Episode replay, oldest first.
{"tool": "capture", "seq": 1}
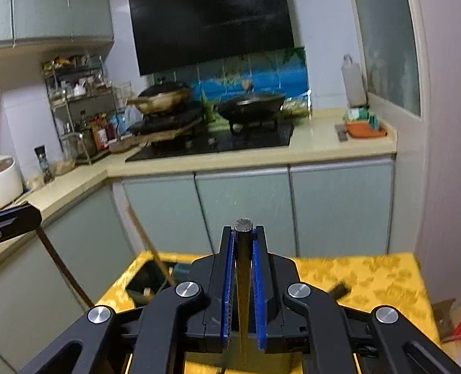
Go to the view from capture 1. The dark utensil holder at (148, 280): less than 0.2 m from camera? No
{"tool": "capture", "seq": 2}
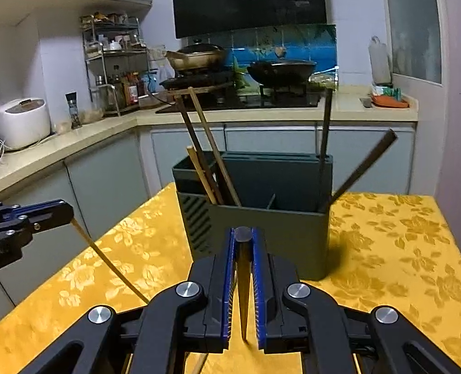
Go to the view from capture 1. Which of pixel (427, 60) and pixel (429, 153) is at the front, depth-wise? Pixel (427, 60)
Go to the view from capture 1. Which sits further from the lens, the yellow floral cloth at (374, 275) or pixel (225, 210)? Pixel (225, 210)
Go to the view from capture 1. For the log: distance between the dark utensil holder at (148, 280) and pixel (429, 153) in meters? 0.681 m
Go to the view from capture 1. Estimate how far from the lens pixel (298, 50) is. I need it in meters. 1.277 m
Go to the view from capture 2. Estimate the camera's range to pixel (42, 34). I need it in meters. 0.986 m
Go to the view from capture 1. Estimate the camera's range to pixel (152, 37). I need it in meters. 1.297 m
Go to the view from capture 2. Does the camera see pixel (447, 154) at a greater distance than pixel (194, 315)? Yes
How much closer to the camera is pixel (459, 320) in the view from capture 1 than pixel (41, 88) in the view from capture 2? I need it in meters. 0.411 m
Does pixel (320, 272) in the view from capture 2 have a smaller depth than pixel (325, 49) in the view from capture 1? Yes
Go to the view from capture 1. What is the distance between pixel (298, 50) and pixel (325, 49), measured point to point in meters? 0.137 m
